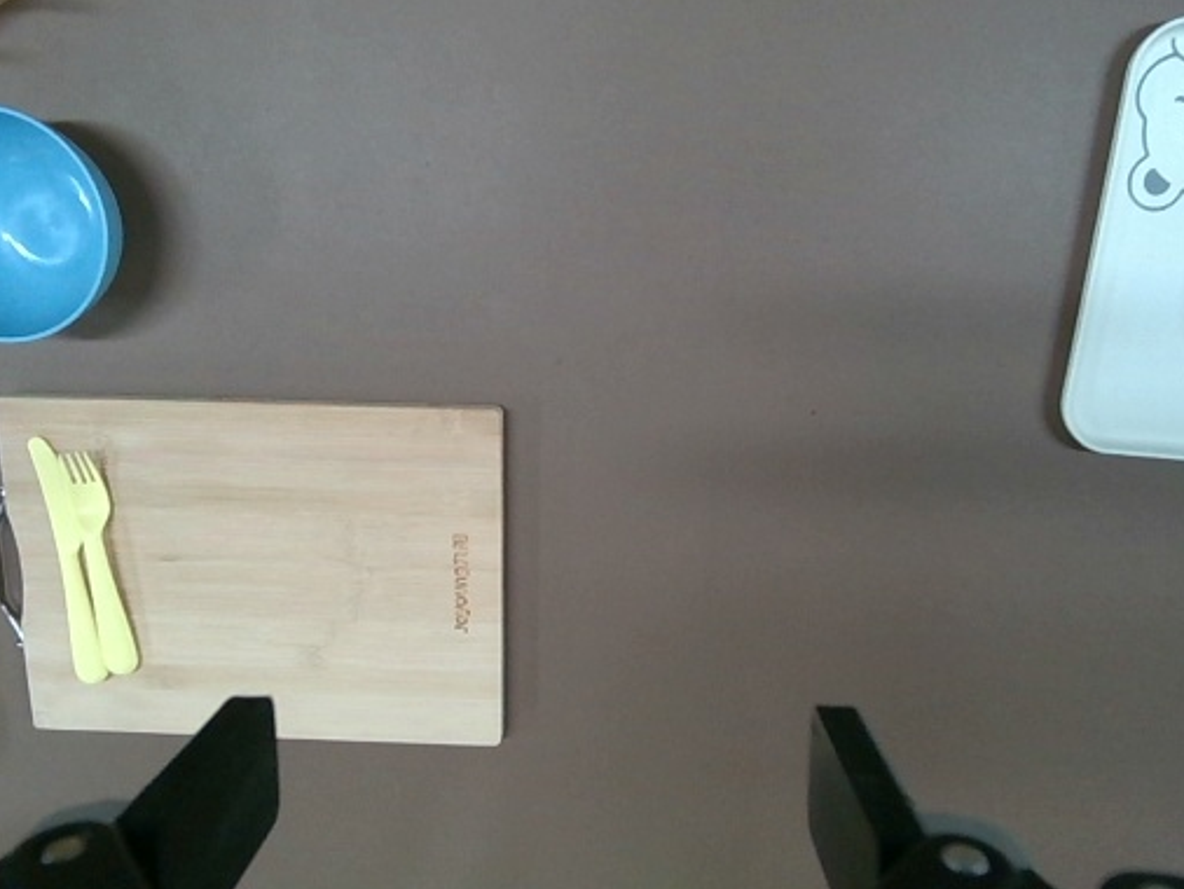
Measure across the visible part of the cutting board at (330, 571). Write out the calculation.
True size ≈ 32.4 cm
Opposite edges: (21, 565), (500, 575)
Size in pixels = √((500 - 21)² + (575 - 565)²) = 479 px
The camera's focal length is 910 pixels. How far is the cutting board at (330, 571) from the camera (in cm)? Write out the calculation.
Distance = focal length · true size / size in pixels = 910 · 32.4 / 479 = 61.6 cm
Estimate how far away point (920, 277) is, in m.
0.571
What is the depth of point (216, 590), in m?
0.607
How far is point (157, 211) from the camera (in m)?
0.568
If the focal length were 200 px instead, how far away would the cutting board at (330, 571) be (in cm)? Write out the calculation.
Distance = focal length · true size / size in pixels = 200 · 32.4 / 479 = 13.5 cm
